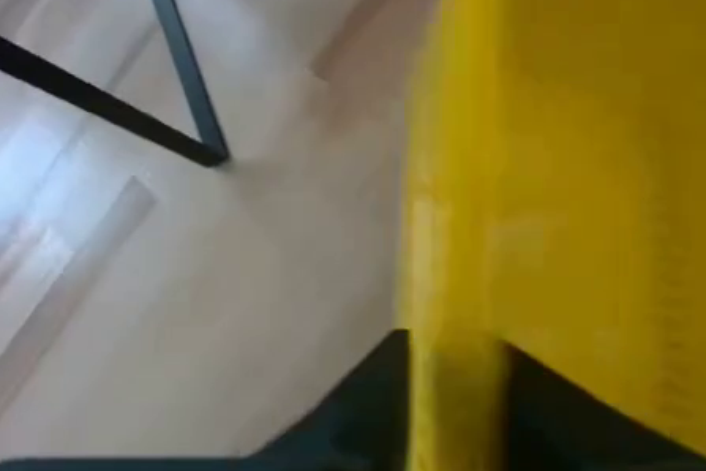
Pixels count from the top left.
Own-frame vertical end effector shift toward the yellow basket seen at (x=449, y=329) = up
